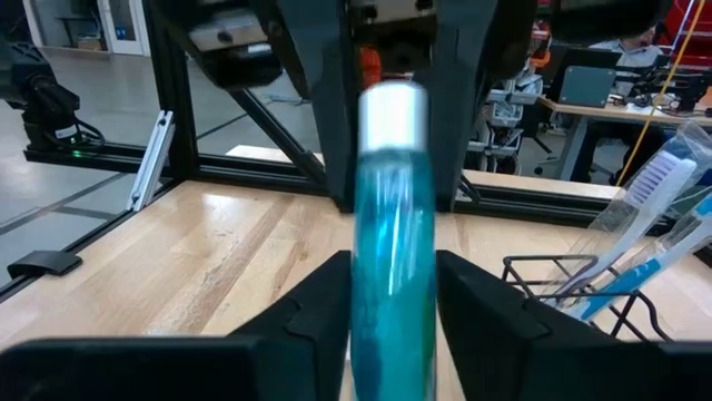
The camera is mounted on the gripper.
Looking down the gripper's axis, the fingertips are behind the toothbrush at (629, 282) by 87 mm.
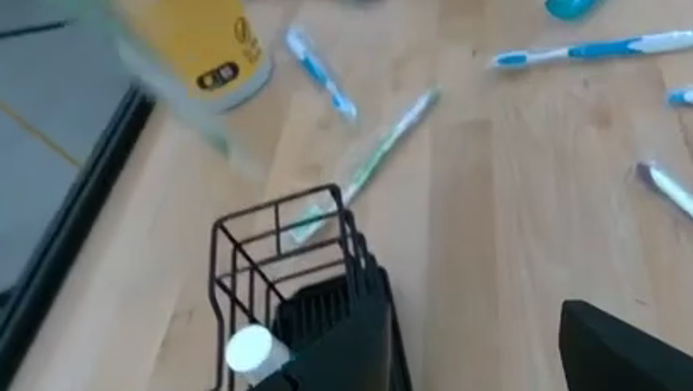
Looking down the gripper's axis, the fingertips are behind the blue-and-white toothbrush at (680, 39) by 380 mm.
